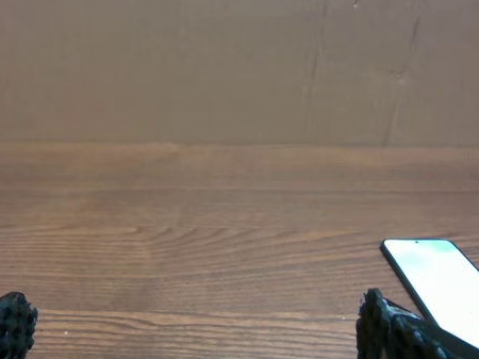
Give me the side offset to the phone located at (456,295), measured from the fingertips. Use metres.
0.226 metres to the right

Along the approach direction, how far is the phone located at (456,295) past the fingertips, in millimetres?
around 159 millimetres

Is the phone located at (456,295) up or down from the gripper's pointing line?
down

